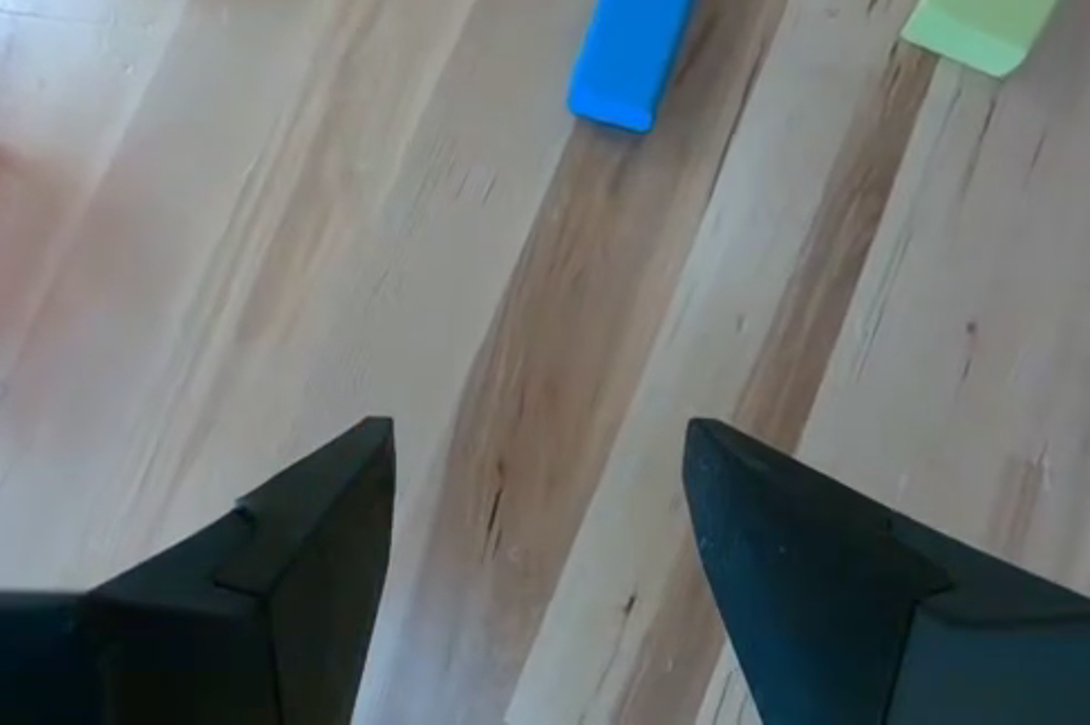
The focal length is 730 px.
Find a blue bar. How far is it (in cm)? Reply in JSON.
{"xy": [643, 21], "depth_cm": 20.0}
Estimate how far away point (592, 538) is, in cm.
19.6
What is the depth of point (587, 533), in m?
0.196
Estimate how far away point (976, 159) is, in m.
0.196
